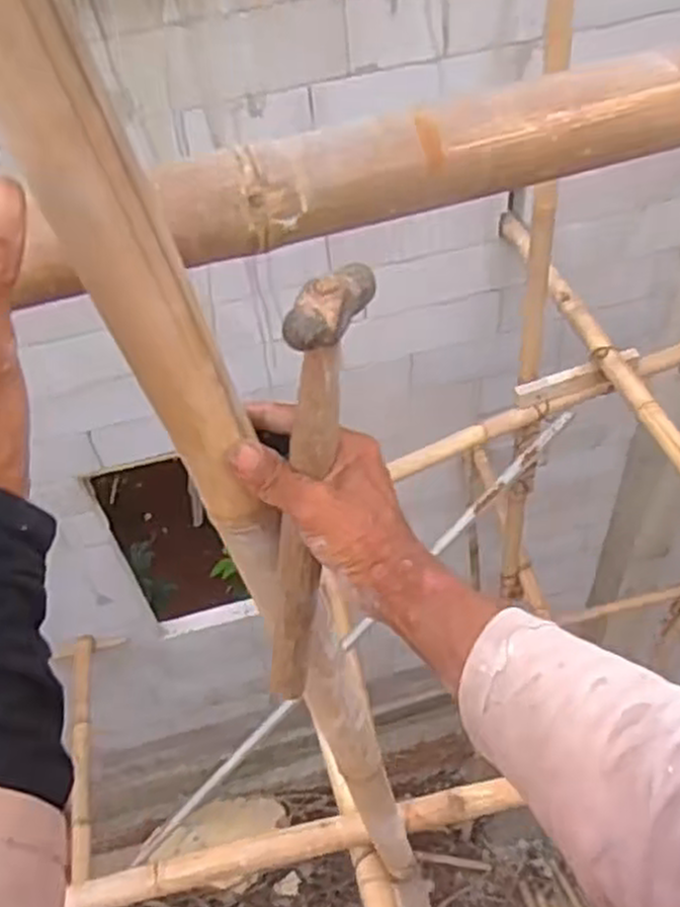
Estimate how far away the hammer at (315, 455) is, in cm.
50.7
